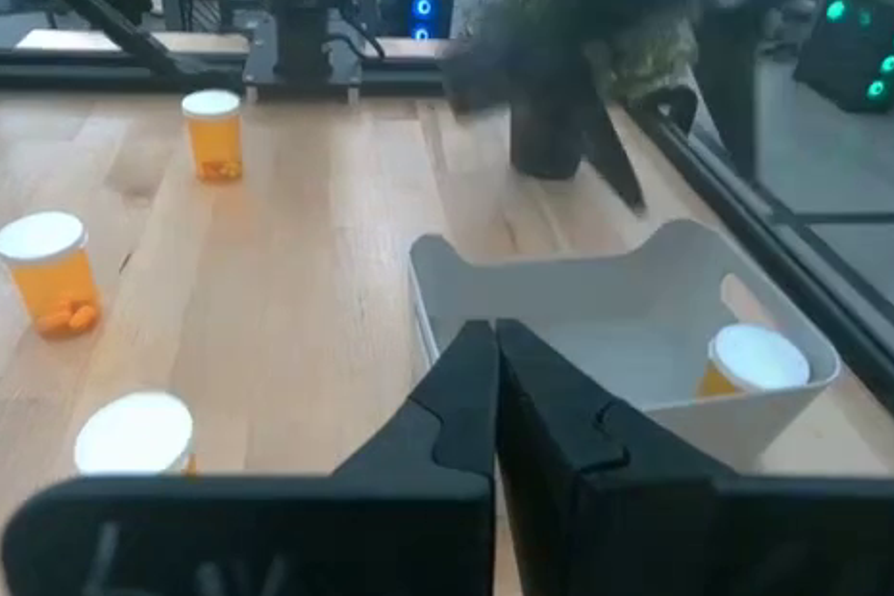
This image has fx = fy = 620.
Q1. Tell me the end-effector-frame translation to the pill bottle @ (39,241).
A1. left by 22.8 centimetres / down by 5.6 centimetres / forward by 23.6 centimetres

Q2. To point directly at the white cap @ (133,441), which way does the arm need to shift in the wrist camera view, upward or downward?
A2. down

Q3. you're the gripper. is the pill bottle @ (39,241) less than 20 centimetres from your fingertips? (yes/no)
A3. no

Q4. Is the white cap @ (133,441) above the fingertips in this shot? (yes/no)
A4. no

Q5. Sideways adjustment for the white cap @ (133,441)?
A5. left by 12.8 centimetres

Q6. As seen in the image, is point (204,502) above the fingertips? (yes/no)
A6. no

